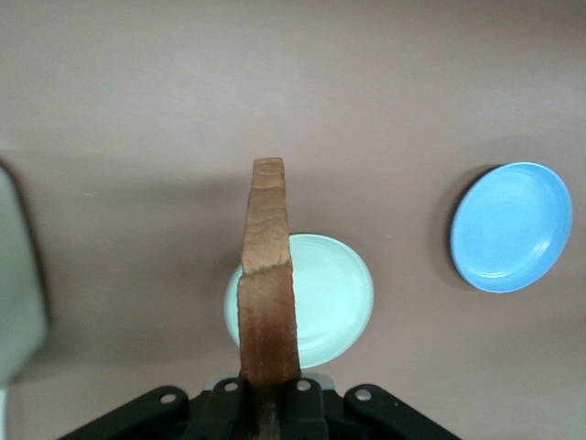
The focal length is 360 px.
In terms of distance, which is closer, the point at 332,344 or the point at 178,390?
the point at 178,390

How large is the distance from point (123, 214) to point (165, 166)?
0.080 metres

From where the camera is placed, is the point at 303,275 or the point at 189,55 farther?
the point at 303,275

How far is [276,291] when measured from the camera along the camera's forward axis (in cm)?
11.6

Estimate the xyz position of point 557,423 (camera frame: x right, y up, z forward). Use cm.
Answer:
(49.4, -37.6, 66.8)

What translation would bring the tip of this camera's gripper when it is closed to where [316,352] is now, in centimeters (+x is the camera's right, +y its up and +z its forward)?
(4.0, -12.6, 35.6)

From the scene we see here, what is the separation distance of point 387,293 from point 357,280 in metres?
0.063

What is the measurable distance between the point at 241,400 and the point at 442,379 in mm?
586

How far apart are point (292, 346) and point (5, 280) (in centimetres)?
36.4

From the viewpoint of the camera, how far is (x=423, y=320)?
55.6 centimetres

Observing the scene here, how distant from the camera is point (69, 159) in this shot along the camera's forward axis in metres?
0.408

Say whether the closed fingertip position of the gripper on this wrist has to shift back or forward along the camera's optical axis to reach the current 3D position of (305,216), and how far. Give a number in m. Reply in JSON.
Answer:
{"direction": "forward", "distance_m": 0.316}

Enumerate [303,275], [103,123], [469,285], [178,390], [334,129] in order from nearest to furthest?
[178,390] < [103,123] < [334,129] < [303,275] < [469,285]

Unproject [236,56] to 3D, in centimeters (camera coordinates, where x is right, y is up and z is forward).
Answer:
(-7.0, 19.8, 41.8)

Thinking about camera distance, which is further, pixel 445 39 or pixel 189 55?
pixel 445 39

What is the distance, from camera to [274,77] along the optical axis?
0.431 metres

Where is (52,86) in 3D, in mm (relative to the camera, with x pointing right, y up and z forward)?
(-269, 152, 389)

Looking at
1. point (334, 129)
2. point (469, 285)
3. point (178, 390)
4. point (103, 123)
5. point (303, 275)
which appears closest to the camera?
point (178, 390)

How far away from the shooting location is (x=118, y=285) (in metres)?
0.453

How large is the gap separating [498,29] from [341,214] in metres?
0.323

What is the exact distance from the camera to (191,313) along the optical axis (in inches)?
18.92

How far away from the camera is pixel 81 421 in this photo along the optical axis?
1.592ft

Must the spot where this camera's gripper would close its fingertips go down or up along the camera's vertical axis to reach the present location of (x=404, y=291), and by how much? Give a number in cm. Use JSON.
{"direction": "down", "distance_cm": 3.9}

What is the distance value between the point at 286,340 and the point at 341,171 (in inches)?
15.02

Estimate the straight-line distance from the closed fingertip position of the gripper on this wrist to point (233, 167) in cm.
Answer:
32.0

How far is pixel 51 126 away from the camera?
0.397 meters

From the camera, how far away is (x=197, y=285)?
0.474 m
